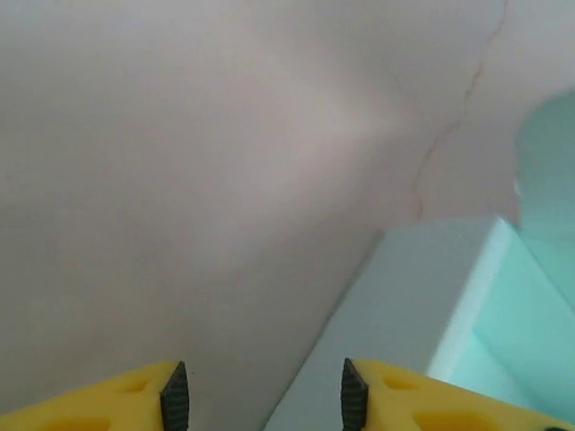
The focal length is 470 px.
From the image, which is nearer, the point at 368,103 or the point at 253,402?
the point at 253,402

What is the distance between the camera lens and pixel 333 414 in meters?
0.108

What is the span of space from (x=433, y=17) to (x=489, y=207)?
0.238ft

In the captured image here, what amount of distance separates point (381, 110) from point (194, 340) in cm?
9.2

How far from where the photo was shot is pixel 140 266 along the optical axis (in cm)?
10.8

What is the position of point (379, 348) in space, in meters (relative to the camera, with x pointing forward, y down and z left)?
(0.114, 0.032, -0.022)

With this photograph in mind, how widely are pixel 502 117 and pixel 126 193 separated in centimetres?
15.0

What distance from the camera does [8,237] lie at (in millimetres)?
93

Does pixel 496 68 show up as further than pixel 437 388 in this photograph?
Yes

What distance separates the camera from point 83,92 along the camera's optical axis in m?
0.103

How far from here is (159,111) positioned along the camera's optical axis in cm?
11.3

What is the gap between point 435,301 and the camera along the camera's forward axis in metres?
0.113

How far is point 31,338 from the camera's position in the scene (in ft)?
0.310

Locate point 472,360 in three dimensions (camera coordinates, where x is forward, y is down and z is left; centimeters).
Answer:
(16.3, 4.9, -6.2)

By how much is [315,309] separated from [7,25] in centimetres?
10.3

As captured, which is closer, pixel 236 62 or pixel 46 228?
pixel 46 228

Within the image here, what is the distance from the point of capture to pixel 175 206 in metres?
0.113

